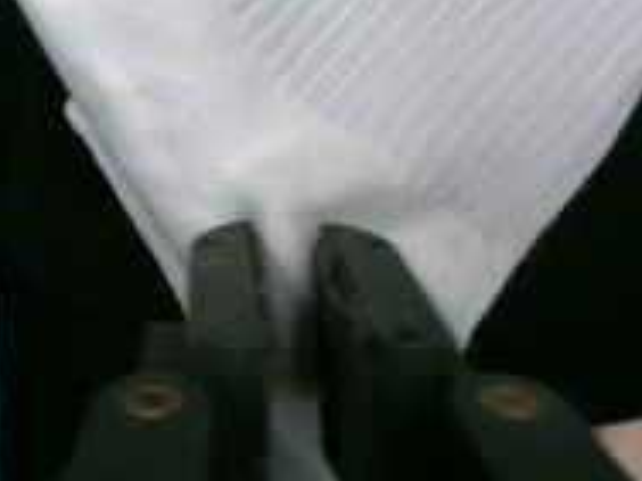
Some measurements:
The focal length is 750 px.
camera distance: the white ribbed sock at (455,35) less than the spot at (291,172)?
no

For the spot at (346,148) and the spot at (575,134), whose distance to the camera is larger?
The spot at (575,134) is more distant.

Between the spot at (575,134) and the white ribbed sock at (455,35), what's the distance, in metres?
About 0.022 m.

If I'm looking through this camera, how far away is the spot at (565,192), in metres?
About 0.112 m from the camera.

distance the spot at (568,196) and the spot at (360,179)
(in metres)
Somewhere around 0.038 m.

